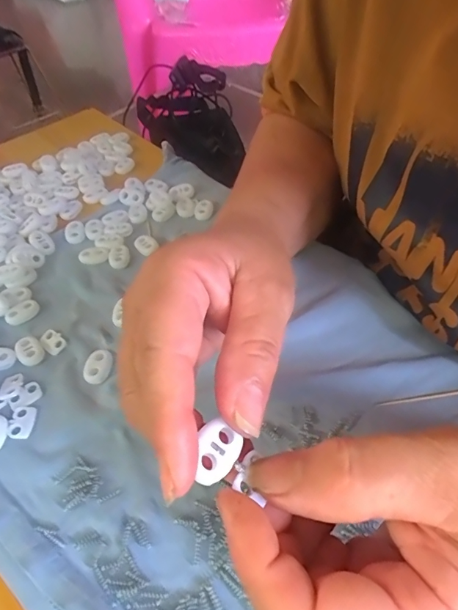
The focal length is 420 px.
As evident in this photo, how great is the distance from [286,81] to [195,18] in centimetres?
110.7

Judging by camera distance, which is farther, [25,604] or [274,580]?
[25,604]

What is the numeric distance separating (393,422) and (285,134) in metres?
0.210

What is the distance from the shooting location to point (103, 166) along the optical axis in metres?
0.401

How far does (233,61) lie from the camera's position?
1043mm

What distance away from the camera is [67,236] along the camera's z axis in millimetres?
333

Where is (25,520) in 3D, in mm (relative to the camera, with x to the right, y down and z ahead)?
(-98, 104, 202)

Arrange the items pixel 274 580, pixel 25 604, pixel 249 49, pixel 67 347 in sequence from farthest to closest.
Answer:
1. pixel 249 49
2. pixel 67 347
3. pixel 25 604
4. pixel 274 580

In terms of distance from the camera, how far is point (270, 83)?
349mm

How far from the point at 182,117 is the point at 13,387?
596 millimetres

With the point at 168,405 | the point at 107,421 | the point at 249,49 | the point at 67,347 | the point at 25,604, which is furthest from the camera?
the point at 249,49

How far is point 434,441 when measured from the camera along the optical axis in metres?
0.125

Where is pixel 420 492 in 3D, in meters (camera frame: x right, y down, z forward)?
(0.054, 0.052, 0.117)

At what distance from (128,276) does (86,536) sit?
17.1cm

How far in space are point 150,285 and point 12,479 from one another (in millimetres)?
143

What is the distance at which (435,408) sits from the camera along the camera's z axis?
0.228m

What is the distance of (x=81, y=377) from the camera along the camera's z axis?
25.3 cm

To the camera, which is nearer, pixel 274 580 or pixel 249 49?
pixel 274 580

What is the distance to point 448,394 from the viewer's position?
23.1 centimetres

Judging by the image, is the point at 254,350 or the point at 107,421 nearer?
the point at 254,350

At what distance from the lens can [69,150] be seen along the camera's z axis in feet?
1.355

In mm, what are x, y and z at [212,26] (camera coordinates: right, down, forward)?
(-48, -804, 1209)

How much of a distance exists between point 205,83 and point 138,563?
73.7cm
